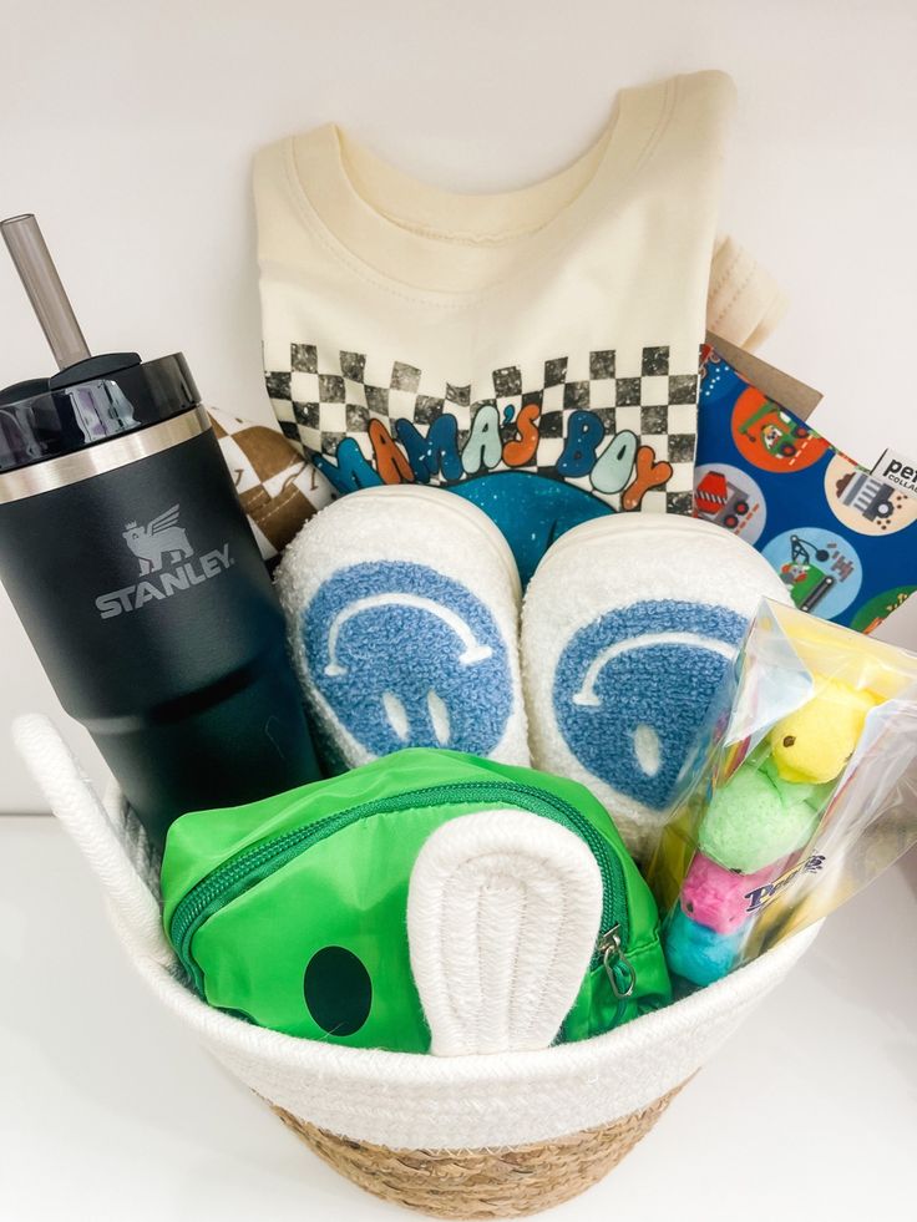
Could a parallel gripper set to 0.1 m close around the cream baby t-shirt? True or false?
false
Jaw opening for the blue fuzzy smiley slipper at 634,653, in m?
0.088 m
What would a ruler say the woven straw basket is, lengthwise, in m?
0.274 m
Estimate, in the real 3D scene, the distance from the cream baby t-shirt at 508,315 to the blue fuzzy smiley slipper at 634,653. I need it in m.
0.177 m
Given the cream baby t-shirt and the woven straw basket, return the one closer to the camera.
the woven straw basket
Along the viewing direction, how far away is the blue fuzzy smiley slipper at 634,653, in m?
0.543 m
